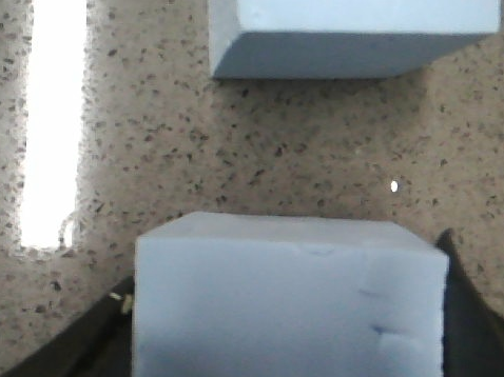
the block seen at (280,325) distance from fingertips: 2.1 centimetres
